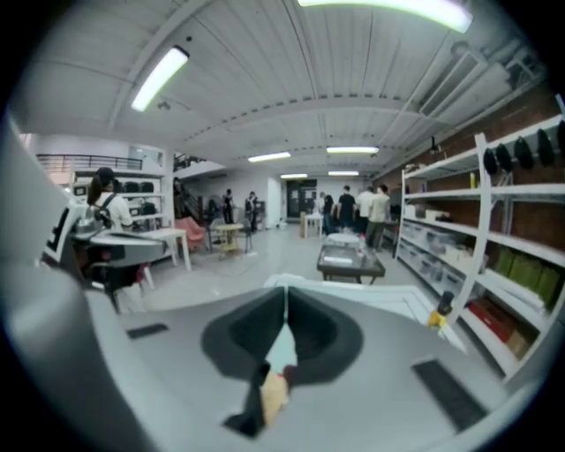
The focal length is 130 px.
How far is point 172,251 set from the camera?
7.375 ft

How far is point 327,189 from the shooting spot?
6238 mm

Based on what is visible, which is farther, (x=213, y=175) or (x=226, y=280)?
(x=213, y=175)

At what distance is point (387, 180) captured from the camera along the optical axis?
14.237ft

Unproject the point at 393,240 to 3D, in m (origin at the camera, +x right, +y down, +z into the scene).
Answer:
(3.712, 0.641, 3.798)

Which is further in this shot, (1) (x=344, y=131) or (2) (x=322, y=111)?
(1) (x=344, y=131)

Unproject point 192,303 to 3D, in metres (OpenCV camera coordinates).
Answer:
(-1.236, 1.087, 1.390)

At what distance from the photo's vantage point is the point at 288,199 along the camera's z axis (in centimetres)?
694.2

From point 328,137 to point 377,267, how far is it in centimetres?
342.3

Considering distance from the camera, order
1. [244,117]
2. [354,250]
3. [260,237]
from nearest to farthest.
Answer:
1. [354,250]
2. [244,117]
3. [260,237]

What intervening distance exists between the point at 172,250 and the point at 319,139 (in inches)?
179.03

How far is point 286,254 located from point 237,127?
10.120ft

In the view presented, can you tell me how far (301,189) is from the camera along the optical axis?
21.840 feet

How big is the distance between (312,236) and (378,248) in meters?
2.356

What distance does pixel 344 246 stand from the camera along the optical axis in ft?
5.338

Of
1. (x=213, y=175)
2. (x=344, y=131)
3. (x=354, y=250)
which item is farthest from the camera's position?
(x=213, y=175)

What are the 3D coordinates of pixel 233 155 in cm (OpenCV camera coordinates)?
(-193.6, -247.0, 444.7)

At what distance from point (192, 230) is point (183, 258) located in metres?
0.877

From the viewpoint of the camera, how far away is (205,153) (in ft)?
12.693

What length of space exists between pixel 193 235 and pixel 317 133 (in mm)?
4236

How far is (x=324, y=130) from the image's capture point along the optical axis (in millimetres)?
2781

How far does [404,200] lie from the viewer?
247.7 centimetres

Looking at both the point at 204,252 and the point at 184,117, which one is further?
the point at 204,252
